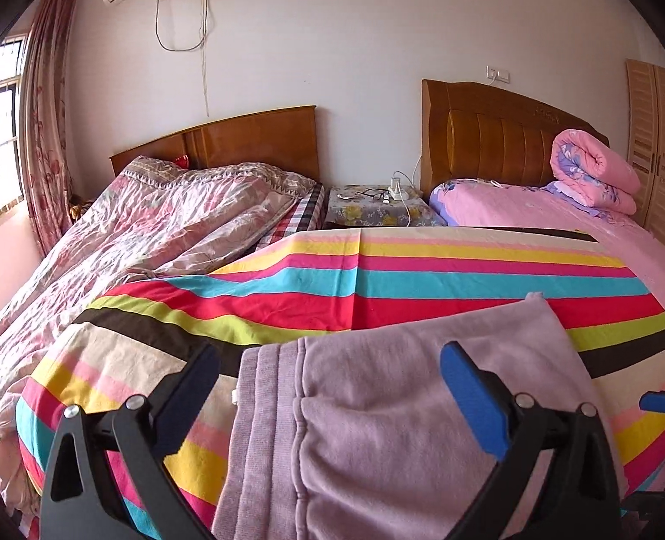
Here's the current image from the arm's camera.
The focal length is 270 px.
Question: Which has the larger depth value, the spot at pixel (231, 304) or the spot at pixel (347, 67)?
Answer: The spot at pixel (347, 67)

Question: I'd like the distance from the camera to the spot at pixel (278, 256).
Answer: 46.3cm

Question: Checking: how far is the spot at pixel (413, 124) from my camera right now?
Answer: 130.3cm

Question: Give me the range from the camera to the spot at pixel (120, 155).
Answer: 127.1cm

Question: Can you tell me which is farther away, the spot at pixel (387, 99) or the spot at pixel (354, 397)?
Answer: The spot at pixel (387, 99)

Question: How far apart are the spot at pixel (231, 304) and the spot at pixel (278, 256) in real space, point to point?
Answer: 14.3cm

